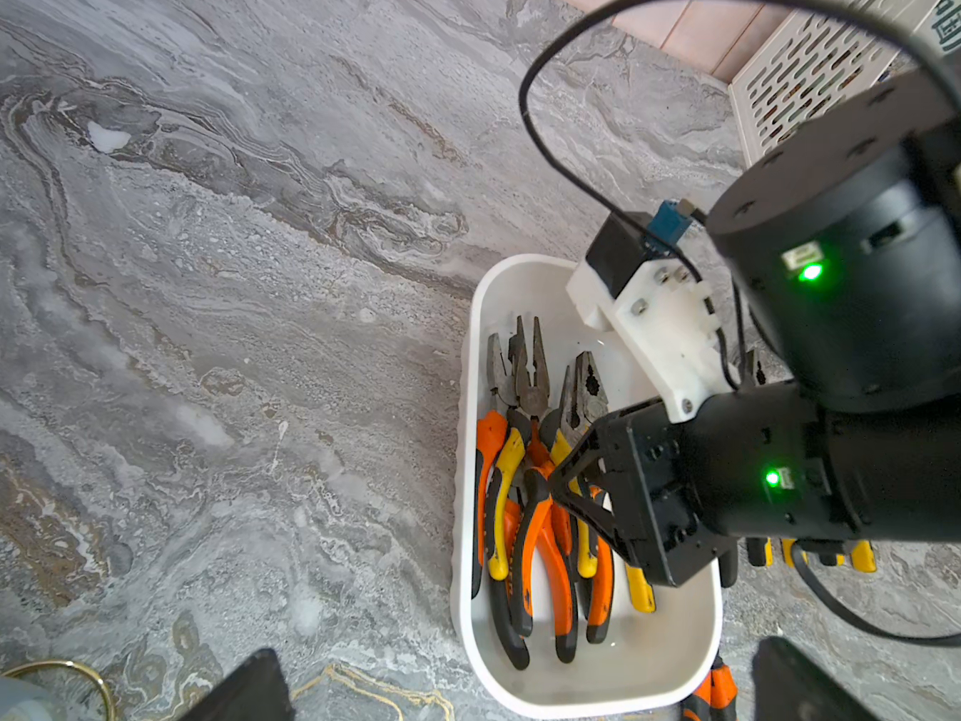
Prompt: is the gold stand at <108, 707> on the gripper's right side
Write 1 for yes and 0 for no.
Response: 0

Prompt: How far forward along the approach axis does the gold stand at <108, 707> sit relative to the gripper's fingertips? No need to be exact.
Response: 7cm.

